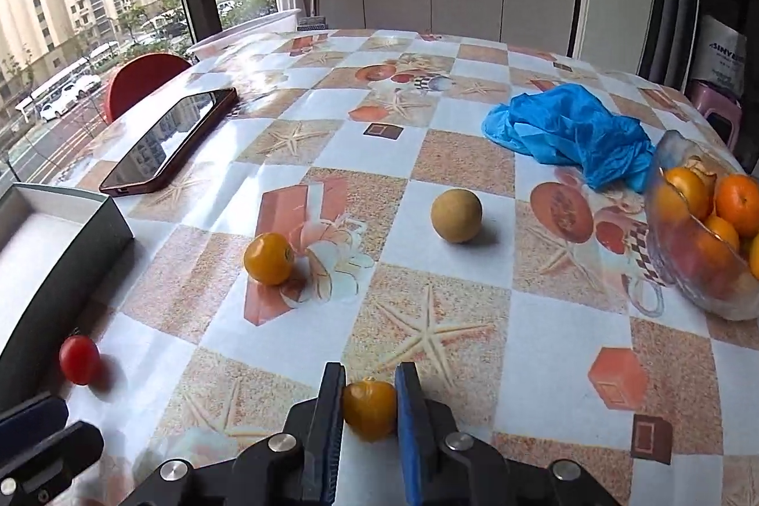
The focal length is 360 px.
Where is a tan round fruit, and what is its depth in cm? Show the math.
Pixel: (456, 215)
Endpoints: (456, 188), (456, 244)
Size in pixels = 244 - 188 = 56 px
Real size ~ 2.6 cm
Depth = focal length * real size / size in pixels = 360 * 2.6 / 56 = 16.7 cm
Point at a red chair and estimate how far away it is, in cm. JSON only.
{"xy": [145, 75], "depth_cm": 69.4}
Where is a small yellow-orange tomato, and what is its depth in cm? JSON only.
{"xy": [369, 408], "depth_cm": 10.9}
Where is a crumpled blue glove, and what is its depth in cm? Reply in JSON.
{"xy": [568, 133], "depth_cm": 19.3}
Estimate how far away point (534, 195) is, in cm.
19.2
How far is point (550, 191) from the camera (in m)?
0.19
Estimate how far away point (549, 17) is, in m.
0.96
